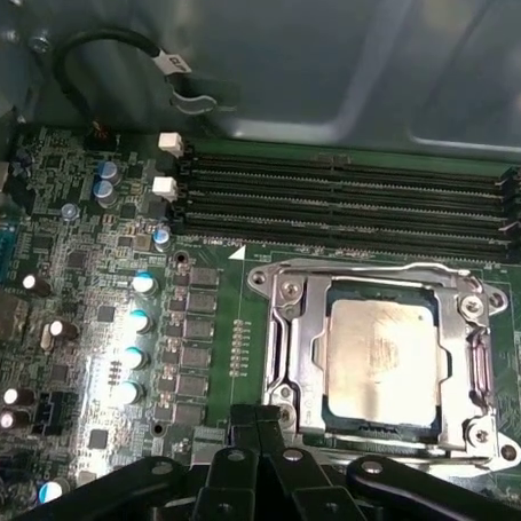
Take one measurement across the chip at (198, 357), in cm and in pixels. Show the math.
Actual size: about 1.1 cm
Edge pixels: (181, 357), (210, 357)
Size in the image = 210 - 181 = 29 px
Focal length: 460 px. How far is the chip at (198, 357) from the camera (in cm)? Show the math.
Depth = focal length * actual size / size in the image = 460 * 1.1 / 29 = 17.4 cm
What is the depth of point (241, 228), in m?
0.188
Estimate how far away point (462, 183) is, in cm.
19.0
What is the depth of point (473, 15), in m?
0.130
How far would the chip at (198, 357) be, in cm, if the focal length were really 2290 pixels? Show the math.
Depth = focal length * actual size / size in the image = 2290 * 1.1 / 29 = 86.9 cm
